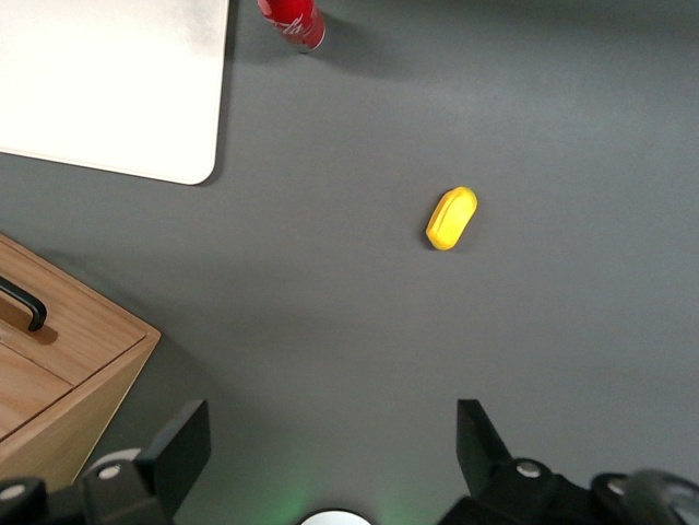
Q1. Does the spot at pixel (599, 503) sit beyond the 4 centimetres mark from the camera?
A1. Yep

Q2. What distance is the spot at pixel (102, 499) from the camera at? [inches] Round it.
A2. 4 inches

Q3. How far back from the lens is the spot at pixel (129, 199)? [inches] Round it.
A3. 22 inches

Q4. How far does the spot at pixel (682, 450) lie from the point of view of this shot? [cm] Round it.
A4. 62 centimetres

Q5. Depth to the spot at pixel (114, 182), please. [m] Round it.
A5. 0.55 metres

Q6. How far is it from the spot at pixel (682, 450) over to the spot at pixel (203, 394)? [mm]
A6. 714 millimetres

